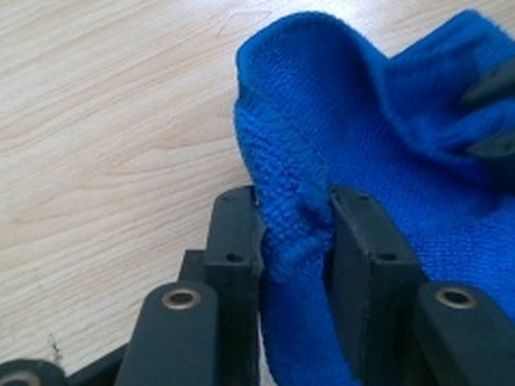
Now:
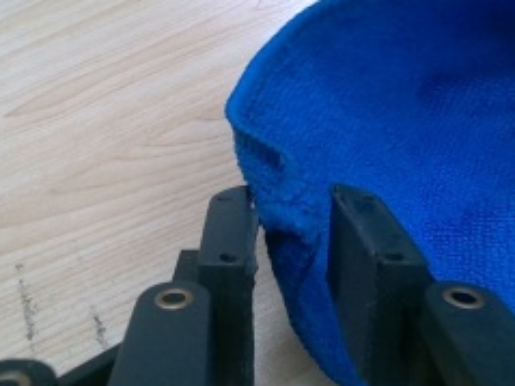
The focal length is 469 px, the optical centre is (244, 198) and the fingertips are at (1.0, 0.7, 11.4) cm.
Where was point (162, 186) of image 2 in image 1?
[121, 214]
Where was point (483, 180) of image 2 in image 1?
[415, 211]
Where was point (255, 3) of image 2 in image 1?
[217, 30]
